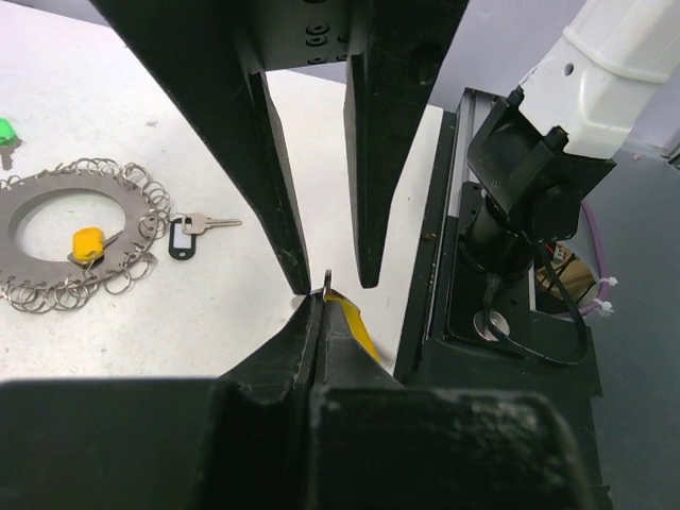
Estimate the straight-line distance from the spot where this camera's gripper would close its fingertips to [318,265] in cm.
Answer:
22.1

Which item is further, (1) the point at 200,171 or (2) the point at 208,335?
(1) the point at 200,171

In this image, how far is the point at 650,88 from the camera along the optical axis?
0.783ft

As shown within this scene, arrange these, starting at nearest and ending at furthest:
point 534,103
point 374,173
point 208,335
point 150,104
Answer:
point 374,173
point 534,103
point 208,335
point 150,104

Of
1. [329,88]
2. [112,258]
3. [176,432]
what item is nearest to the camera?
[176,432]

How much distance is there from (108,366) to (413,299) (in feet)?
0.791

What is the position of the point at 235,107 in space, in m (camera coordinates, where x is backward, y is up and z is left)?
(-0.093, 0.034, 0.023)

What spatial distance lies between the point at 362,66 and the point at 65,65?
1.931ft

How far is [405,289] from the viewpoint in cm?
36.4

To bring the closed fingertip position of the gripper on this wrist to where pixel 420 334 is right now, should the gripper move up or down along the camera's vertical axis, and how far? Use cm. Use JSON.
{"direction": "down", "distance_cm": 4.4}

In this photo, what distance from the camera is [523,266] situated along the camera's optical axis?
1.192 ft

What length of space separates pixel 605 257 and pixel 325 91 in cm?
38.3

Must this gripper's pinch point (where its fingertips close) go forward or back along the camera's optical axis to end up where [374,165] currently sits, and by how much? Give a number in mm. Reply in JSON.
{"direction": "back", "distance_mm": 39}

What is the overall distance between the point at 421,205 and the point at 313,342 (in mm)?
352

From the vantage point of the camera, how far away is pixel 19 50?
1.737 ft

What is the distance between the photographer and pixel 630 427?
1.012ft

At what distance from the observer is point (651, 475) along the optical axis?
0.947 ft

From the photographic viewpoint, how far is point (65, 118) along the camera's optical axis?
0.455 metres

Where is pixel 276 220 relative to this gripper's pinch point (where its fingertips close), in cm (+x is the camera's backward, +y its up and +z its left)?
(2.9, 2.8, 1.2)

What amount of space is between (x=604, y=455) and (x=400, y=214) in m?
0.258

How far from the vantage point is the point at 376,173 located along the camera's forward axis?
11.3 cm

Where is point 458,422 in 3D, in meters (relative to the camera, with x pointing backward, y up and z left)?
(-0.032, -0.012, -0.009)

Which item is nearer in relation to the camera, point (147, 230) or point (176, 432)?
point (176, 432)

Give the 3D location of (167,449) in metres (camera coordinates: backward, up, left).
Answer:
(-0.031, -0.014, 0.013)

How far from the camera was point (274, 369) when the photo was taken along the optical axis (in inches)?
3.30

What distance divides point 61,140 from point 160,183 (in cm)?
12.7

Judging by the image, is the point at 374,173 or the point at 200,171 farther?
the point at 200,171
